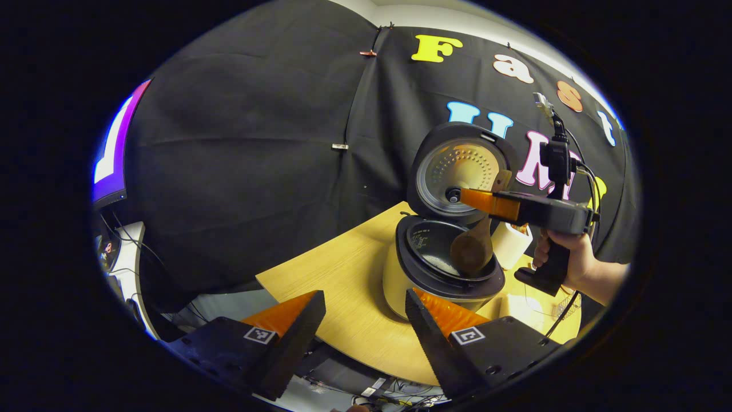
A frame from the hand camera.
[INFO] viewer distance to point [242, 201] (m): 0.599
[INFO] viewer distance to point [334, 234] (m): 1.199
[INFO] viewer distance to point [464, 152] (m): 0.305
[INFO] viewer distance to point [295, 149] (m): 0.733
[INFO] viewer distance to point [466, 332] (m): 0.062
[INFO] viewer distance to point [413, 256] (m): 0.267
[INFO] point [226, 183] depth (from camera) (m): 0.514
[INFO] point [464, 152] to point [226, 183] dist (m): 0.732
